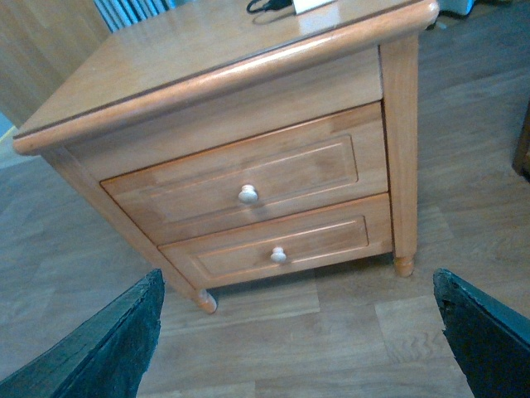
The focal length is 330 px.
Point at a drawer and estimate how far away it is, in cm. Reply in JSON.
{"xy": [326, 161], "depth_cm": 42.3}
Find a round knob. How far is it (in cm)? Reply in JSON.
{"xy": [247, 196], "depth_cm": 43.8}
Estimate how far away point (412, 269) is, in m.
0.63
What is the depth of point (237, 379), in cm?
61.2
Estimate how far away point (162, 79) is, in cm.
35.8
